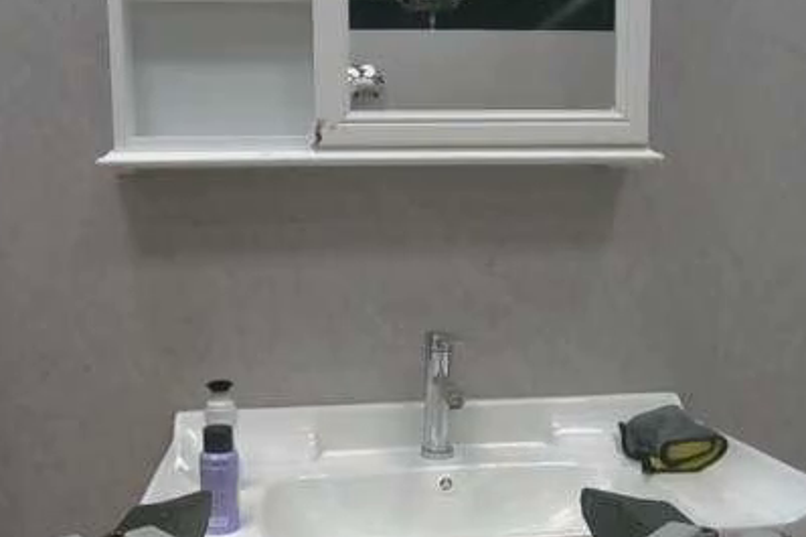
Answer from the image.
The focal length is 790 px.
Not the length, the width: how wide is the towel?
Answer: 0.148 meters.
